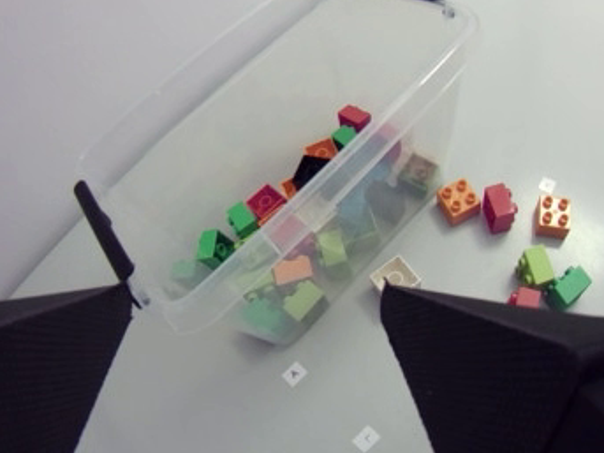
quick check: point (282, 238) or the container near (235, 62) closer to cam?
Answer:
Point (282, 238)
